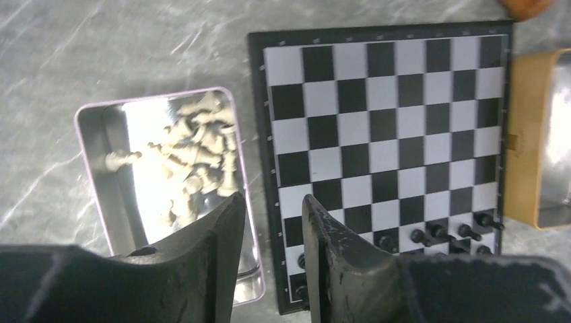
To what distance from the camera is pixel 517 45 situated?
32.4 centimetres

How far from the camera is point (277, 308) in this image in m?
0.323

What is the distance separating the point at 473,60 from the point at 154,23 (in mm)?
313

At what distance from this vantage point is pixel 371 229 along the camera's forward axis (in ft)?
1.015

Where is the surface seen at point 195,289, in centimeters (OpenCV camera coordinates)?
(-2.1, 3.0, 7.0)

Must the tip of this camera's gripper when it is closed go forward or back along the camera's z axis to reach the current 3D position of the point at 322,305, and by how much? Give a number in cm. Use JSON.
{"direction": "back", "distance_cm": 7.6}

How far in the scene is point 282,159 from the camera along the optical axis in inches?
10.92

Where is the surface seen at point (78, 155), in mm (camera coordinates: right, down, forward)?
(-183, -7, 256)

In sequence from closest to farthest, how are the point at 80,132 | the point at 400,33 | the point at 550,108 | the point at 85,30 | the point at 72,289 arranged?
1. the point at 72,289
2. the point at 80,132
3. the point at 85,30
4. the point at 400,33
5. the point at 550,108

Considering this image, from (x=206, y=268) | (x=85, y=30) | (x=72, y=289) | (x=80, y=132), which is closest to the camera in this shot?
(x=72, y=289)

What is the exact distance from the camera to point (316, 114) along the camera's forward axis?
10.86 inches

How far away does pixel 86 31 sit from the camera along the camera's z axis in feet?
0.789

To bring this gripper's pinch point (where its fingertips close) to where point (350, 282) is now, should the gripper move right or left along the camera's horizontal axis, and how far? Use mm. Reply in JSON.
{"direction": "right", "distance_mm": 17}

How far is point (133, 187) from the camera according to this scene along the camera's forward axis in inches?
10.56

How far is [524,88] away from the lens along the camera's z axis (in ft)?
0.997

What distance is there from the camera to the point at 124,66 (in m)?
0.251

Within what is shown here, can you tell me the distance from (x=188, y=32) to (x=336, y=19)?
0.455ft

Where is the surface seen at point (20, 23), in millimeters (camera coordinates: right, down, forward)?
(-212, -112, 231)

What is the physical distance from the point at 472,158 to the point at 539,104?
79 mm

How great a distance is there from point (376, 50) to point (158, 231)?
27.1 cm

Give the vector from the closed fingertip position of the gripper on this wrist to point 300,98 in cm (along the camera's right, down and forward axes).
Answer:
(2.1, -7.8, 12.1)

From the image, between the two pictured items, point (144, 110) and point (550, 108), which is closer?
point (144, 110)

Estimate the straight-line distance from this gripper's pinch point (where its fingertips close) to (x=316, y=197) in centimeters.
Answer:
14.8

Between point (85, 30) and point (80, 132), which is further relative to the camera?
point (85, 30)

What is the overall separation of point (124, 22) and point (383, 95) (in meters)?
0.243

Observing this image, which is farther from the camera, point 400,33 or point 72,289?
point 400,33

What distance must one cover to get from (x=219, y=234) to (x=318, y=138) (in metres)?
0.201
